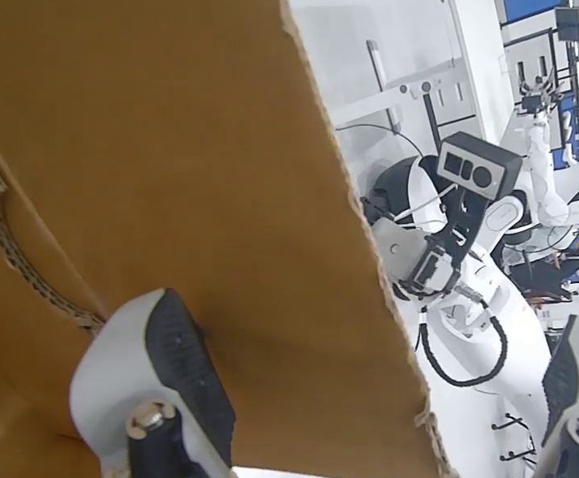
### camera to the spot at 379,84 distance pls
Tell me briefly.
2.27 m, roughly.

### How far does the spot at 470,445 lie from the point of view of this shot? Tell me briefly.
2.77 m from the camera.

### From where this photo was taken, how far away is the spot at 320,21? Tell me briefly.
It's 1.97 m away.

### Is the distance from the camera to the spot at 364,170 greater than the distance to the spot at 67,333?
yes

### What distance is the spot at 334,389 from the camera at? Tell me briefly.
The camera is 0.12 m from the spot at 334,389.

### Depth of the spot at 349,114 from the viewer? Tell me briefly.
I'd say 1.58 m.

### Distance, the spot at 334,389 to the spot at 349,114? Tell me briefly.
Approximately 1.57 m.

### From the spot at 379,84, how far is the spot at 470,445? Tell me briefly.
That's roughly 2.78 m.

